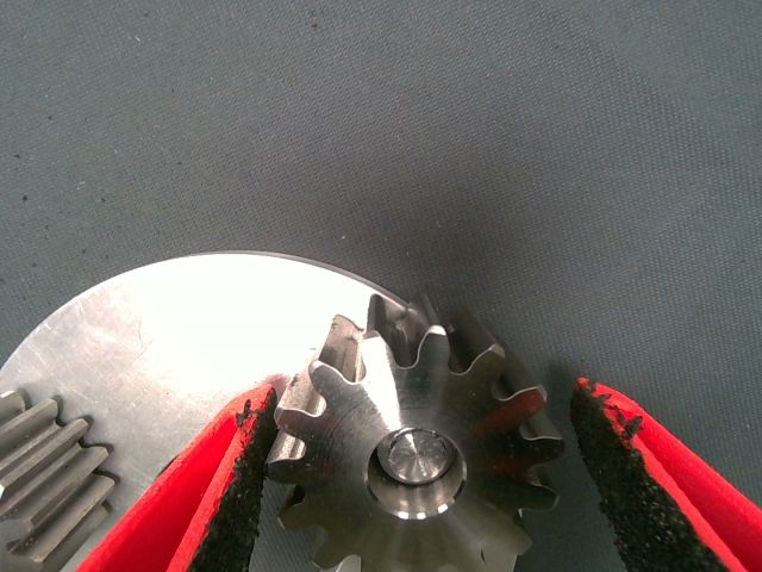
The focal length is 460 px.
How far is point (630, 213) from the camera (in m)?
0.104
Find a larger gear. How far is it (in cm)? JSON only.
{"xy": [356, 435], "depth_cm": 7.7}
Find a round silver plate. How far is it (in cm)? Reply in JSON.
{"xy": [180, 344], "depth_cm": 9.9}
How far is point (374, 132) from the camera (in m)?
0.098
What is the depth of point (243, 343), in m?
0.099
